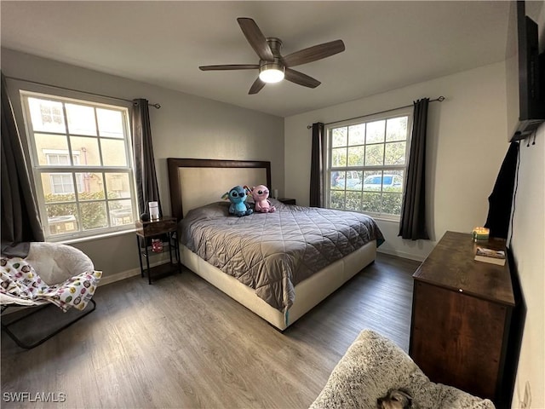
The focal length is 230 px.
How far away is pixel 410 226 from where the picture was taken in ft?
10.4

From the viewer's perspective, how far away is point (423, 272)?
1.34 m

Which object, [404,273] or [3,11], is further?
[404,273]

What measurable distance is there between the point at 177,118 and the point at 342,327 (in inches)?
129

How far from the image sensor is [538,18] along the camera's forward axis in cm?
105

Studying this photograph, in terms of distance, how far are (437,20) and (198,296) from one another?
3281mm

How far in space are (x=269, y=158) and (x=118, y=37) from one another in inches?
116

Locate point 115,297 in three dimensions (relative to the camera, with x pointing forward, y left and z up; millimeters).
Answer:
(2414, 1685, -1000)

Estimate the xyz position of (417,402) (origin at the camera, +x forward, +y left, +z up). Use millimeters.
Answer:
(1054, -680, -927)

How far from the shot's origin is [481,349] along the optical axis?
1.13 metres

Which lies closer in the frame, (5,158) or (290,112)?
(5,158)

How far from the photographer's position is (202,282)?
108 inches

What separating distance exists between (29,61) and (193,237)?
7.60 feet

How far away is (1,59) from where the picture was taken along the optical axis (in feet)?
6.66

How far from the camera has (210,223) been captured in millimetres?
2801

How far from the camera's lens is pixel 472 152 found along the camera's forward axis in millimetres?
2760

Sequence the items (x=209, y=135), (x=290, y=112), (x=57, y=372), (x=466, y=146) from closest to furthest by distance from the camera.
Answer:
1. (x=57, y=372)
2. (x=466, y=146)
3. (x=209, y=135)
4. (x=290, y=112)

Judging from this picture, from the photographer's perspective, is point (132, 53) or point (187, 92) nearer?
point (132, 53)

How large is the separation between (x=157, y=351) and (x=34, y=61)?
2.92 meters

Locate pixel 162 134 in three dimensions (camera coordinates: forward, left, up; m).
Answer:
(3.07, 1.51, 0.96)

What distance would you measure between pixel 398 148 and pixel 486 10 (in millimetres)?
1836

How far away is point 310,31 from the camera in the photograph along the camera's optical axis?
1.87m

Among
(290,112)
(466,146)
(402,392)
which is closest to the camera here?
(402,392)
